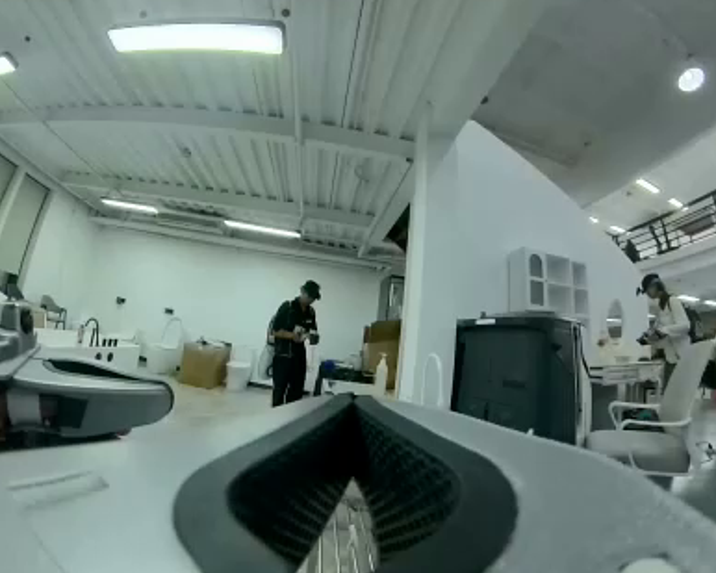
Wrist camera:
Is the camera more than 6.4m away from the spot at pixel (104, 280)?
no
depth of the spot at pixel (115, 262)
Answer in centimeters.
Estimated at 424.3cm.
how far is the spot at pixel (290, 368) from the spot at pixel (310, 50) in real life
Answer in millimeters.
2727mm
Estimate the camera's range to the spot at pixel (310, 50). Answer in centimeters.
The depth is 140.9cm.
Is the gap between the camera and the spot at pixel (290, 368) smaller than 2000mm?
no
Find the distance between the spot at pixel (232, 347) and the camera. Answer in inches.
Maybe 175.3in.
